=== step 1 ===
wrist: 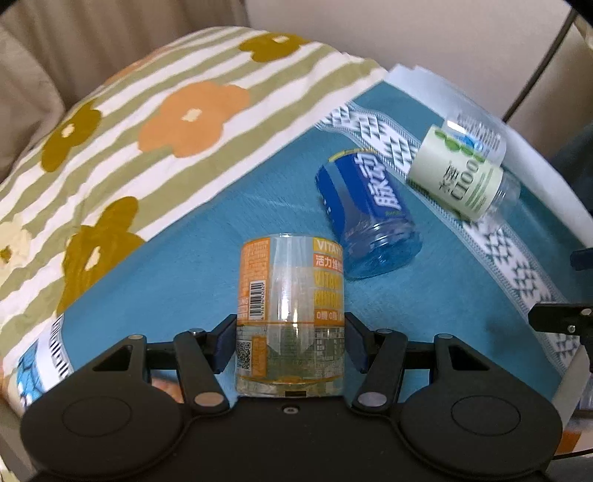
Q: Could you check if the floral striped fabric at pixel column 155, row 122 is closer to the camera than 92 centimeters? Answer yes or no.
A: Yes
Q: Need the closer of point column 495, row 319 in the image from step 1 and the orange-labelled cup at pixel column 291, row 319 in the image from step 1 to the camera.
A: the orange-labelled cup at pixel column 291, row 319 in the image from step 1
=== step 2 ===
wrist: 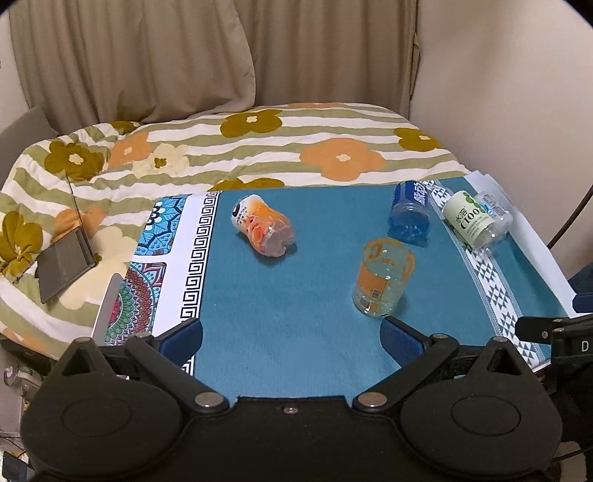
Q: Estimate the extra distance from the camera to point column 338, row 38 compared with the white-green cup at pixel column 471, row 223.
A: Estimated 71.6 centimeters.
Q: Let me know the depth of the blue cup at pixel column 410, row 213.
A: Maybe 36.5 centimeters.
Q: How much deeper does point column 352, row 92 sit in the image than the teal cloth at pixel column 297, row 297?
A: 98.4 centimeters farther.
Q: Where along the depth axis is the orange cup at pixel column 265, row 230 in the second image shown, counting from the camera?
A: I'd say 34.6 centimeters.
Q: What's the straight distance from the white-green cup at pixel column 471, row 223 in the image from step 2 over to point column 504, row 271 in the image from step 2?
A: Somewhere around 10.5 centimeters.
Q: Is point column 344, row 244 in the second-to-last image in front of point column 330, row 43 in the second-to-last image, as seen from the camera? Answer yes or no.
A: Yes
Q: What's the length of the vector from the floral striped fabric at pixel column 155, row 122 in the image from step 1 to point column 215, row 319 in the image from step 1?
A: Somewhere around 59.6 centimeters.
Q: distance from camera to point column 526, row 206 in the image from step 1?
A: Somewhere near 24.2 centimeters.
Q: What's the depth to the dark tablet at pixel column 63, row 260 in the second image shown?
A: The camera is 62.3 centimeters from the dark tablet at pixel column 63, row 260 in the second image shown.
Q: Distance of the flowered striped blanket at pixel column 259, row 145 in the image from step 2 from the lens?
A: The flowered striped blanket at pixel column 259, row 145 in the image from step 2 sits about 95.9 centimeters away.
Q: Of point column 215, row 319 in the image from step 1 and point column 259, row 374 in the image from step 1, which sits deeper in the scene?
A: Point column 215, row 319 in the image from step 1, I'd say.
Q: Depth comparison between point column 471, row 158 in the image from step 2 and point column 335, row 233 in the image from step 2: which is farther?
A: Looks like point column 471, row 158 in the image from step 2.
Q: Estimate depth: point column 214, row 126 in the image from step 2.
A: 106.4 centimeters, roughly.
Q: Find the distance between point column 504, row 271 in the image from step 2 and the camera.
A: I'd say 35.6 centimeters.
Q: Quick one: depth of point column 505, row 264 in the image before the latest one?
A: Maybe 22.1 centimeters.
